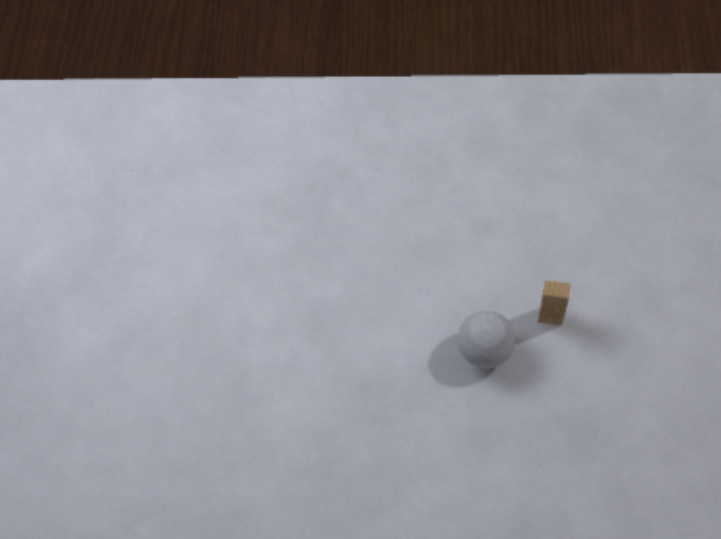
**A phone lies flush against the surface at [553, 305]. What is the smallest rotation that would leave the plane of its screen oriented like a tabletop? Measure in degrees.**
about 89 degrees

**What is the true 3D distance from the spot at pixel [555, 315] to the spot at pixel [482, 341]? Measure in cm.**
about 7.6 centimeters

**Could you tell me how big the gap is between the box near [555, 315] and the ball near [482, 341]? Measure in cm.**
about 2.8 centimeters

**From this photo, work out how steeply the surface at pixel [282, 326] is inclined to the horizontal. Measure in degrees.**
about 0 degrees

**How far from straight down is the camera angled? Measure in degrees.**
about 28 degrees

